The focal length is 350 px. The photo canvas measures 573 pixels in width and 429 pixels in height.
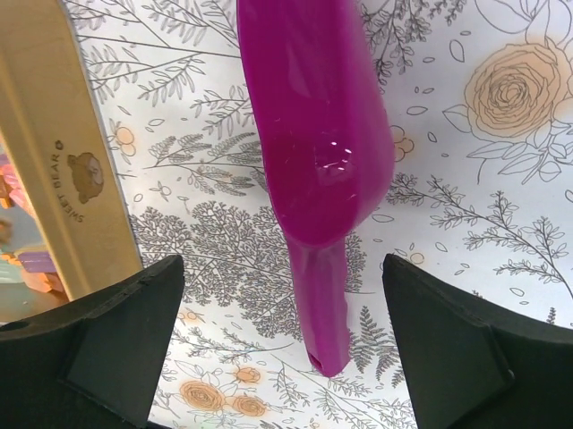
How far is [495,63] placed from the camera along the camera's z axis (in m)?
0.14

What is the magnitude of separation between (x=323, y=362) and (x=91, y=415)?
6.40 inches

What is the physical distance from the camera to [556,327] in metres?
0.07

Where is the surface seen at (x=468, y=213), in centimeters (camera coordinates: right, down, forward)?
(9.2, -0.3, 17.7)

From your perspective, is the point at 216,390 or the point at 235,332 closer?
the point at 235,332

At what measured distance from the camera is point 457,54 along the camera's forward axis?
14.6 centimetres

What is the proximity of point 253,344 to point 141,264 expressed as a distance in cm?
9.7

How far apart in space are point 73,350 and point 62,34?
15.8cm

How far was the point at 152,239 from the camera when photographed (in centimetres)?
22.3

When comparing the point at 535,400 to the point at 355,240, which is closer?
the point at 535,400

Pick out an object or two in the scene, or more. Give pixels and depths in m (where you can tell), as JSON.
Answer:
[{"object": "magenta scoop", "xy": [318, 133]}, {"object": "gold tray wall", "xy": [63, 152], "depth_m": 0.166}]

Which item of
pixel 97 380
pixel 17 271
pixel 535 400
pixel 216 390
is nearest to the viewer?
pixel 535 400

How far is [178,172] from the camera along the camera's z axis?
7.73 inches

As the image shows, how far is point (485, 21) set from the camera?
0.454 ft

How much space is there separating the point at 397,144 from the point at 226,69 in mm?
89

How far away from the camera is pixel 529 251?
18.1 centimetres

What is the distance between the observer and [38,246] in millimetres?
236

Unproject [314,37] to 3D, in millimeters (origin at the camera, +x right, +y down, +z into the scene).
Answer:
(11, -71, 138)
